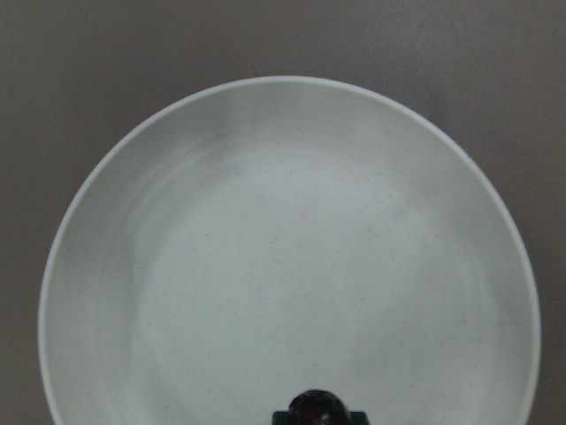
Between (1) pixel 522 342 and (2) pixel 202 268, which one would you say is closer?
(1) pixel 522 342

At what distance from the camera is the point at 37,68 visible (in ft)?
0.704

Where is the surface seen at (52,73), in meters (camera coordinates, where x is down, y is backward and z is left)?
(-0.072, -0.214, 0.121)

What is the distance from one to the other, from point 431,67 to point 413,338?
5.04 inches

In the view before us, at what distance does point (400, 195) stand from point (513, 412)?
3.80 inches

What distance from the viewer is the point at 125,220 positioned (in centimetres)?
18.6

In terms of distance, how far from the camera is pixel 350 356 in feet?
0.597

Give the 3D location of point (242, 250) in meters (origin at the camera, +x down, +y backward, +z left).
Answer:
(0.018, -0.191, 0.019)

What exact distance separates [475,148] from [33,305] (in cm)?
22.5

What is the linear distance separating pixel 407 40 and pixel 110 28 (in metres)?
0.153

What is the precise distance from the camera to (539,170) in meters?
0.189

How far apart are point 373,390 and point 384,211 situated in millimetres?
79

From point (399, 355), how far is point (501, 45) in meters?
0.154

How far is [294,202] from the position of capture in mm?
192

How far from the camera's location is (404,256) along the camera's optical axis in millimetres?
185

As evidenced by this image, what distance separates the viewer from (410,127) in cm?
17.0

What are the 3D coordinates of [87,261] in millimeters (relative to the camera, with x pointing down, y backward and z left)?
(22, -180, 86)

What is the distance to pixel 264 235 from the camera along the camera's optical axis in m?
0.191

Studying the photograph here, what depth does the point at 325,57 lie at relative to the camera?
0.204 m

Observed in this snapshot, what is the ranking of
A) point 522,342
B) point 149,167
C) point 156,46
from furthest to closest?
point 156,46 → point 149,167 → point 522,342

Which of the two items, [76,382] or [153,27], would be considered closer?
[76,382]

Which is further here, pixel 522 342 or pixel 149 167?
pixel 149 167

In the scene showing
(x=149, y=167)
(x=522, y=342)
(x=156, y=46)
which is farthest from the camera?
(x=156, y=46)
